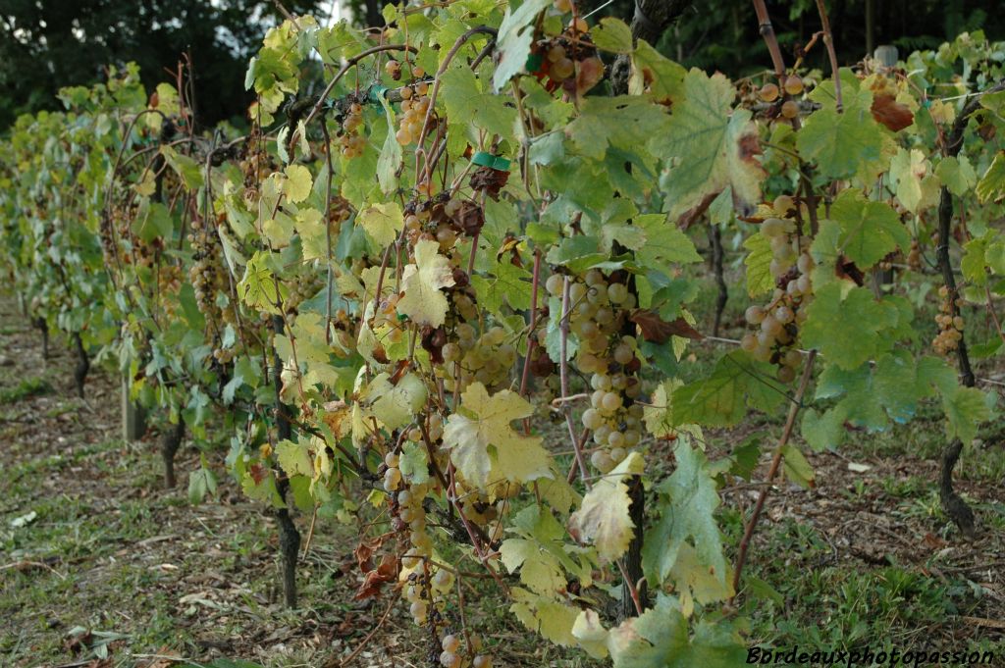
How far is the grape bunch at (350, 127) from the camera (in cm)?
155.7
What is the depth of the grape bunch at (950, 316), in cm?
246.7
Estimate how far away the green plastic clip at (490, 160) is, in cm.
109.7
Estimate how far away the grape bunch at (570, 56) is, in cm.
89.9
